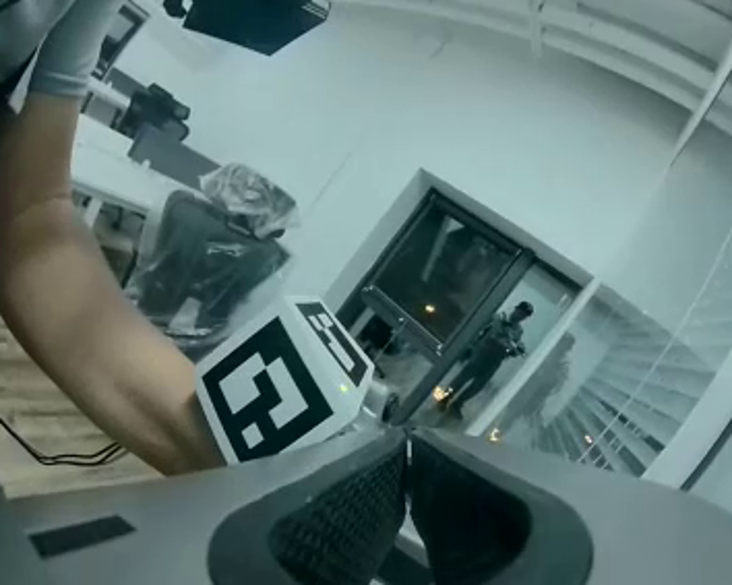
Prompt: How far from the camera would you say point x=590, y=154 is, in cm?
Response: 151

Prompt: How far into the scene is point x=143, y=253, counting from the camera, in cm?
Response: 121

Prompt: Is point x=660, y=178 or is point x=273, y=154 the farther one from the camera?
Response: point x=273, y=154

